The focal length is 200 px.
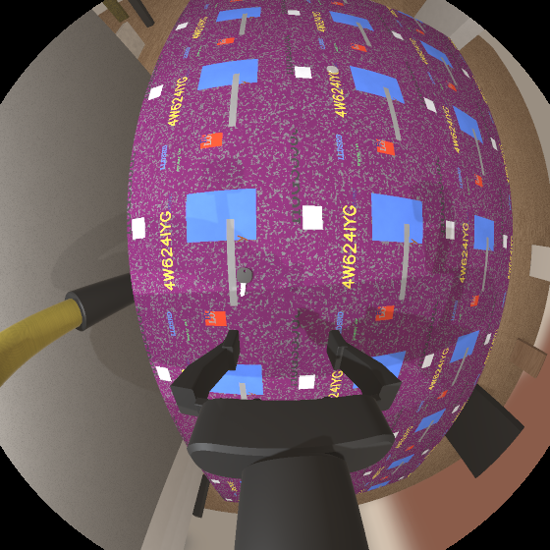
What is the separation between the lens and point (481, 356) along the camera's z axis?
0.32 m

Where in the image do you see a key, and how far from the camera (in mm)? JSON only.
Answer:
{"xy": [244, 278], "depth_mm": 272}

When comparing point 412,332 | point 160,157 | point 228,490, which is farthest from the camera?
point 228,490

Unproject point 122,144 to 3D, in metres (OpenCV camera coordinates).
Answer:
(-0.560, -0.477, 0.476)

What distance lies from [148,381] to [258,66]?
1069mm

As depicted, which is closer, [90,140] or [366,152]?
[366,152]

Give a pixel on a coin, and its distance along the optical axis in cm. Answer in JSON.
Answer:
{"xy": [332, 69], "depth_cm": 20.6}

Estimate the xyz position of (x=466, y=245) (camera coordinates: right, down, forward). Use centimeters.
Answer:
(37.3, -5.8, 26.4)

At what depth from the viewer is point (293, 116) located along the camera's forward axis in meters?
0.23

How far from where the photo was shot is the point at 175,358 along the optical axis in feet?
0.99

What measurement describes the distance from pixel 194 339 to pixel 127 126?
815 millimetres

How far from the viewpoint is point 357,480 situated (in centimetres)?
41.7

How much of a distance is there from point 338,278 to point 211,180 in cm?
22.6

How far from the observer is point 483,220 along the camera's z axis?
25.3 centimetres

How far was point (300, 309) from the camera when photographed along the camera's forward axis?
0.930 feet

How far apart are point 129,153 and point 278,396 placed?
0.91m

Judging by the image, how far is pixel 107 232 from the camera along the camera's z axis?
1.623 ft

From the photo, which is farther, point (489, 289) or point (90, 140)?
point (90, 140)

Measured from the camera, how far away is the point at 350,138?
0.24 meters
